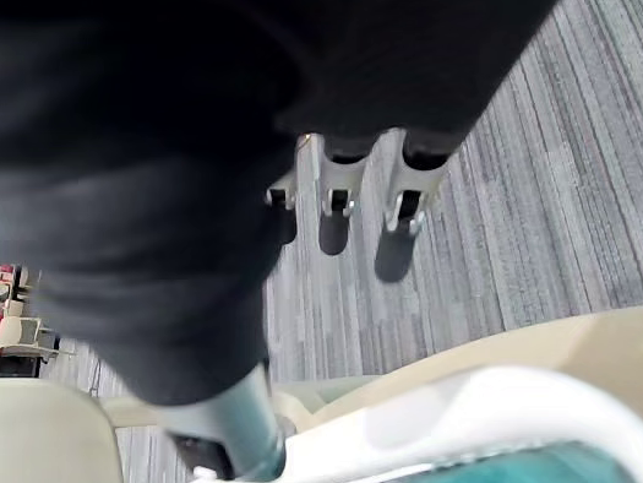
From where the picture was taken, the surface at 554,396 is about 13.3 centimetres away.
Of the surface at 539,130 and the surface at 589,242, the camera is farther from the surface at 539,130.
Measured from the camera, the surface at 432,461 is 15.4 centimetres away.
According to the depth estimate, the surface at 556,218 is 64.5 centimetres from the camera.
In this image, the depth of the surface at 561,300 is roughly 60.7 centimetres.
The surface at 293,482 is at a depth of 18.2 centimetres.
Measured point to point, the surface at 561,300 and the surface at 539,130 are 31.0 centimetres apart.
